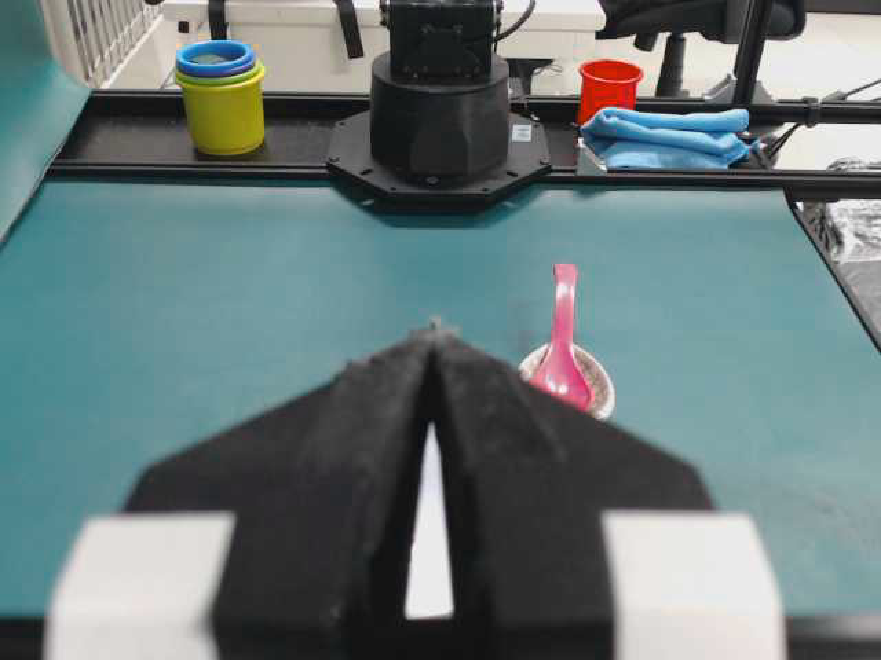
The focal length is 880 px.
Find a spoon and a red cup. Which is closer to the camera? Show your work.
Spoon: pixel (563, 348), depth: about 55.6 cm
Red cup: pixel (609, 85), depth: about 89.1 cm
Compare the depths: 55.6 < 89.1
Closer: spoon
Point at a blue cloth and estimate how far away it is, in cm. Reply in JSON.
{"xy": [668, 138], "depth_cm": 86.1}
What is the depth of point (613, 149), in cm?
87.2
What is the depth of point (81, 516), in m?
0.494
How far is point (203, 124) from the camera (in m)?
0.846
